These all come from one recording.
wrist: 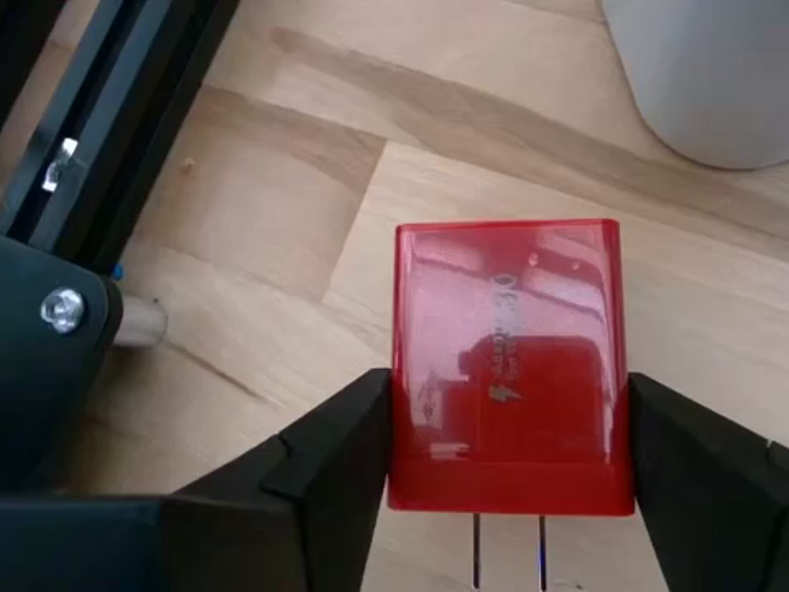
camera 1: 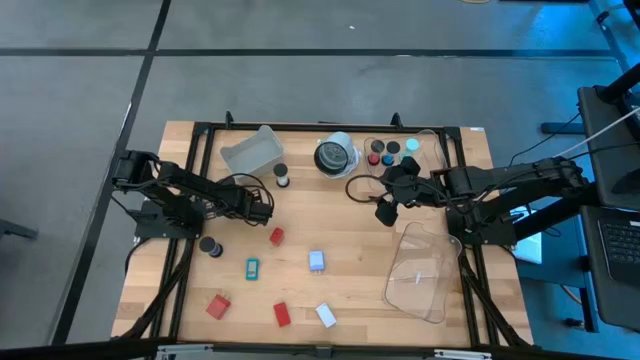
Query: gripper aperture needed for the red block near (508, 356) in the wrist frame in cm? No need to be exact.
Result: 4 cm
